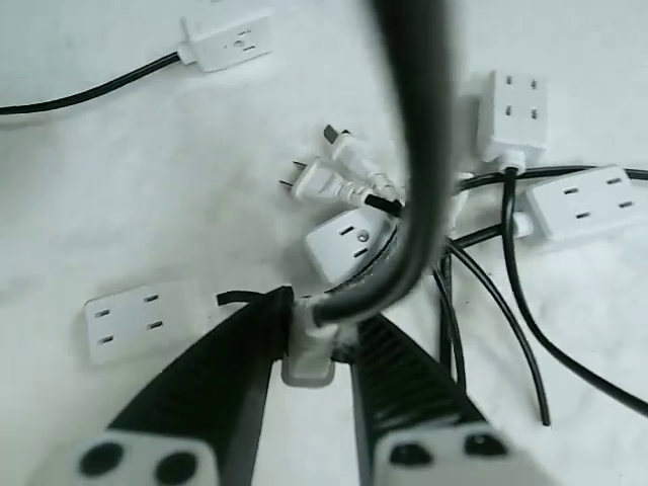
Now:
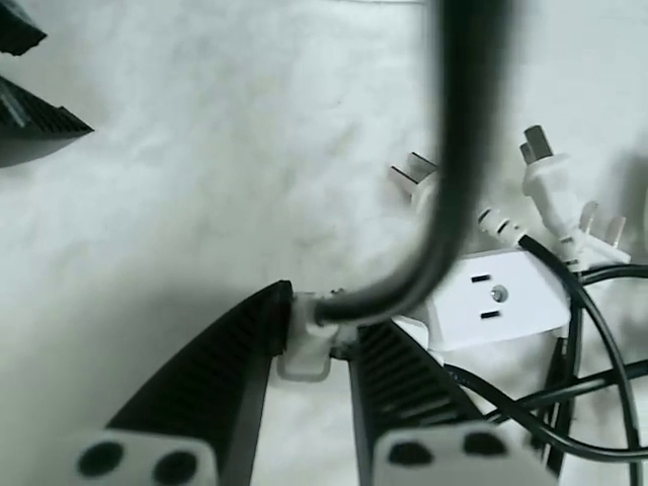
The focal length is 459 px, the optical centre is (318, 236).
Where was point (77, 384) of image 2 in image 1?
[127, 400]
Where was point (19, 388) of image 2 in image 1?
[90, 416]
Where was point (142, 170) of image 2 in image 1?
[129, 246]
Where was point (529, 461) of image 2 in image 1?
on the gripper
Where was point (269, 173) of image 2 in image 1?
[216, 216]
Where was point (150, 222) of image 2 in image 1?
[144, 278]
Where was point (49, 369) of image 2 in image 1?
[106, 397]
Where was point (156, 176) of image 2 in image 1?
[140, 246]
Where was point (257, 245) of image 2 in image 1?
[222, 268]
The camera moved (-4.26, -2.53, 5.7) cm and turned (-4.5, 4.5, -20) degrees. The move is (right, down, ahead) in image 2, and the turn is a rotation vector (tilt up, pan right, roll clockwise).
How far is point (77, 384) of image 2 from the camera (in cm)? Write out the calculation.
Same point in image 1: (127, 400)
Lens distortion: small
With the camera's turn undone = (127, 400) rotated by (4.5, -4.5, 20) degrees = (48, 285)
Parallax in y = 285 - 384 = -99 px
Pixels from centre = 285 - 236 = 49 px
Depth = (focal length * move down - pixels from centre * move ahead) / parallax = (459 * (-2.53) - 49 * 5.7) / (-99) = (-1161.27 - 279.3) / (-99) = -1440.57 / (-99) = 14.6 cm
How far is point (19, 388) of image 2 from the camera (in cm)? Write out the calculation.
Same point in image 1: (90, 416)
Lens distortion: small
With the camera's turn undone = (90, 416) rotated by (4.5, -4.5, 20) degrees = (5, 287)
Parallax in y = 287 - 388 = -101 px
Pixels from centre = 287 - 236 = 51 px
Depth = (focal length * move down - pixels from centre * move ahead) / parallax = (459 * (-2.53) - 51 * 5.7) / (-101) = (-1161.27 - 290.7) / (-101) = -1451.97 / (-101) = 14.4 cm
